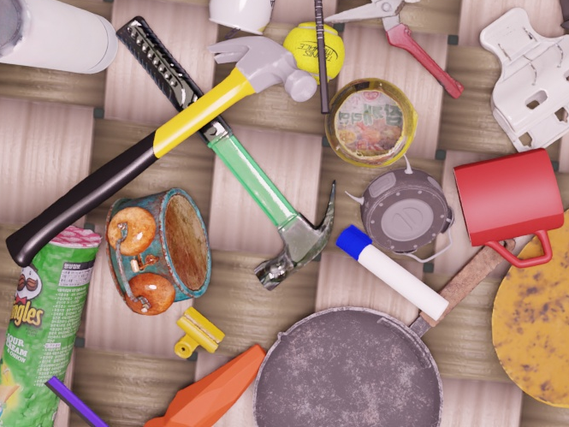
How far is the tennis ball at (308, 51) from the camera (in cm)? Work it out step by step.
Edge pixels: (283, 46), (344, 46)
Real size across the line of sight ≈ 6.4 cm
Size in the image = 344 - 283 = 61 px
Focal length ≈ 790 px
Depth = focal length * real size / size in the image = 790 * 6.4 / 61 = 82.9 cm
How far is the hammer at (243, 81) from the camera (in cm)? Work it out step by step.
Edge pixels: (6, 247), (304, 71)
Real size across the line of sight ≈ 33.6 cm
Size in the image = sqrt((304 - 6)^2 + (247 - 71)^2) = 346 px
Depth = focal length * real size / size in the image = 790 * 33.6 / 346 = 76.7 cm
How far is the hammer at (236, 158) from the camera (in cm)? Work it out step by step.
Edge pixels: (138, 16), (286, 278)
Real size across the line of sight ≈ 32.3 cm
Size in the image = sqrt((286 - 138)^2 + (278 - 16)^2) = 301 px
Depth = focal length * real size / size in the image = 790 * 32.3 / 301 = 84.8 cm
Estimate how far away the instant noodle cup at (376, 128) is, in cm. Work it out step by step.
Edge pixels: (325, 123), (417, 123)
Real size across the line of sight ≈ 9.4 cm
Size in the image = 417 - 325 = 92 px
Depth = focal length * real size / size in the image = 790 * 9.4 / 92 = 80.7 cm
